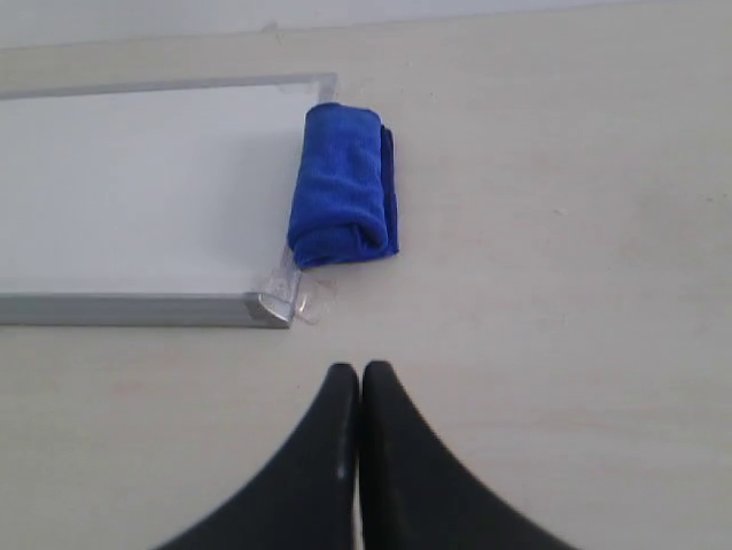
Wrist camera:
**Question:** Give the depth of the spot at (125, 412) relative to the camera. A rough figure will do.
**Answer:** around 37cm

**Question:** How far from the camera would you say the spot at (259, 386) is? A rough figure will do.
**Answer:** around 36cm

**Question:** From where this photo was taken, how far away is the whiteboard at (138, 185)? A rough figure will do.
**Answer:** around 50cm

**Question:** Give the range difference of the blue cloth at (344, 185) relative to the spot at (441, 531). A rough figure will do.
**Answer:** around 35cm

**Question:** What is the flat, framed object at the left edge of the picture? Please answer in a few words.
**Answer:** A whiteboard

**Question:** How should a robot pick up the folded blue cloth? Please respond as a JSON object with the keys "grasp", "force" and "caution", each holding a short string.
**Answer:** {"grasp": "Pinch the folded layers together from above", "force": "Gentle but firm, as the fabric is soft", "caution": "Lift slowly so that the cloth does not unfold"}

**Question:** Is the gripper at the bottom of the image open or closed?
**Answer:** Closed or nearly closed

